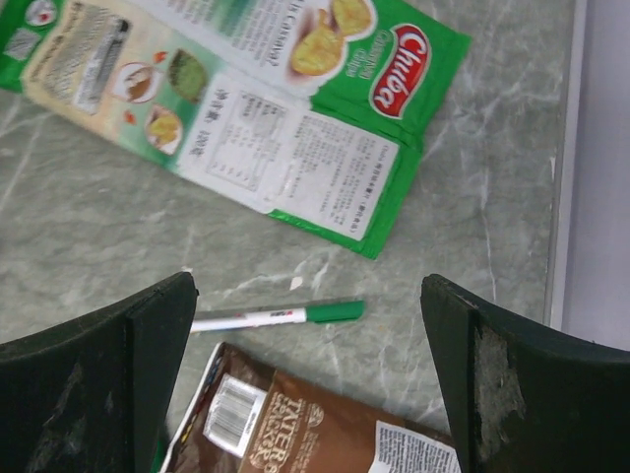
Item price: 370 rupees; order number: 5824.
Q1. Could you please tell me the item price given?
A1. 370 rupees

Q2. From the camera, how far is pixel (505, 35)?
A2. About 0.304 meters.

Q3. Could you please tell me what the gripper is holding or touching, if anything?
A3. The gripper does not appear to be holding anything.

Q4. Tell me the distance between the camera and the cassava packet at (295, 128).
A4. Around 0.275 meters.

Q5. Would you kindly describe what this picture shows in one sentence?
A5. A green snack packet, a white marker with a green cap and a brown packet lie on a grey marbled surface, with two dark gripper fingers at the lower edges.

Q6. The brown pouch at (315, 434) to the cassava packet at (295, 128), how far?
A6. I get 0.205 meters.

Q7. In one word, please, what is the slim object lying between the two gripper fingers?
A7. Marker

